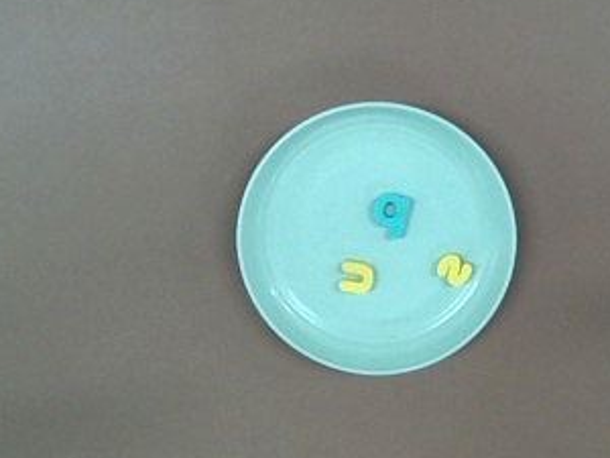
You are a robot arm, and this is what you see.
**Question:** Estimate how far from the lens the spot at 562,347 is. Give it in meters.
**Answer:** 0.582

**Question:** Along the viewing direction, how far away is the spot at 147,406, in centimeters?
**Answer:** 63.3

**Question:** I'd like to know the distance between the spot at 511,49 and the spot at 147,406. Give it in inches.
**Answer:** 15.2

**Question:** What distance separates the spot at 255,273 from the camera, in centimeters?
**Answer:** 57.9

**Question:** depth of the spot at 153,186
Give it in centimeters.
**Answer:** 59.6

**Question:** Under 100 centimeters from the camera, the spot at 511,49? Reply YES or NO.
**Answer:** YES

